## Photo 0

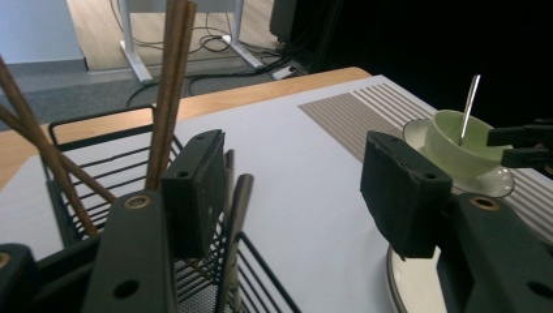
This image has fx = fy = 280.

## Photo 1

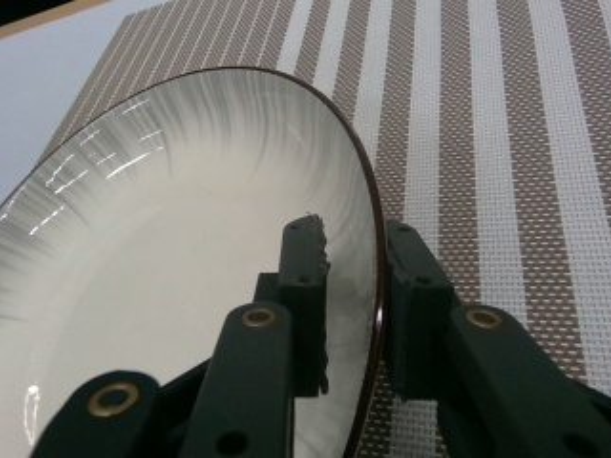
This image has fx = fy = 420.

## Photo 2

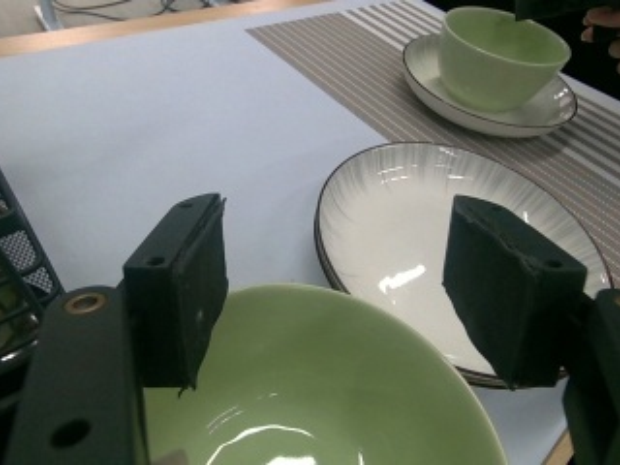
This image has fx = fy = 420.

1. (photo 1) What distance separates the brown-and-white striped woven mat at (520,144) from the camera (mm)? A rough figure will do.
135mm.
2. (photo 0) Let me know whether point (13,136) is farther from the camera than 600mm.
No.
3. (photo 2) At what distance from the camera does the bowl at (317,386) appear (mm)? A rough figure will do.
184mm.
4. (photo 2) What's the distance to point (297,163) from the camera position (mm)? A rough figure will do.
341mm.
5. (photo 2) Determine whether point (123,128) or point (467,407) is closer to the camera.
Point (467,407).
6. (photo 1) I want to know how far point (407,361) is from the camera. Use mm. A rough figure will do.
72mm.
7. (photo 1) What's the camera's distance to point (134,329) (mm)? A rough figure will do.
153mm.
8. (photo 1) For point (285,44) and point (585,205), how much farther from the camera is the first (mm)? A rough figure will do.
97mm.
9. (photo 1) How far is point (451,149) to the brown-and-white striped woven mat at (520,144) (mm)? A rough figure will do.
22mm.
